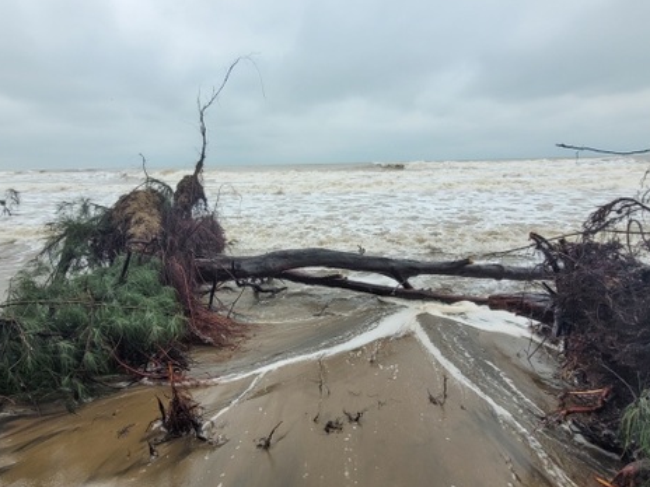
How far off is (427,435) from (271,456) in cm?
91

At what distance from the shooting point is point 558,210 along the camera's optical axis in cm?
1242

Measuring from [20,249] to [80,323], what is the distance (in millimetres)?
7718

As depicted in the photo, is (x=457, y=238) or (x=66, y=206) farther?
(x=457, y=238)

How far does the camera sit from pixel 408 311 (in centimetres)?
474

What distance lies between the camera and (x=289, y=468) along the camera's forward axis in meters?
2.53

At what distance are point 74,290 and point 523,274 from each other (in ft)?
15.6

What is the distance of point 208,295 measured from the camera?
6745mm

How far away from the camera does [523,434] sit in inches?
115

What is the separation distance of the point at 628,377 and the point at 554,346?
148cm

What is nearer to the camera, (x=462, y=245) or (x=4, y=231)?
(x=462, y=245)

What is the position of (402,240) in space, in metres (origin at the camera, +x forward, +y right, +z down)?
(9.66, 1.58, -0.07)

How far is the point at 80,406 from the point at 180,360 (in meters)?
0.89

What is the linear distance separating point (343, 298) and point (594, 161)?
3203cm

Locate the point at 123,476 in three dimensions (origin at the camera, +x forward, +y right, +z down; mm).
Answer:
(2554, -1103, 1279)

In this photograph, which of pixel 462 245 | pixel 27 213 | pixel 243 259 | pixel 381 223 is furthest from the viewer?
pixel 27 213

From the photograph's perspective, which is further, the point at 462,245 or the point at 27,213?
the point at 27,213

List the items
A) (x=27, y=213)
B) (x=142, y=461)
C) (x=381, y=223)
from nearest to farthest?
(x=142, y=461) < (x=381, y=223) < (x=27, y=213)

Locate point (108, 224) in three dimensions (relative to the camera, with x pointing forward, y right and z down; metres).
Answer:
(6.21, -2.90, -0.25)

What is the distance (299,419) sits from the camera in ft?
9.64

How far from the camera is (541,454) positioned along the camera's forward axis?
276cm

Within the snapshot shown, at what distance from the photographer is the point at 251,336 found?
5051mm

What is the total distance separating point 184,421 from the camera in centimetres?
283
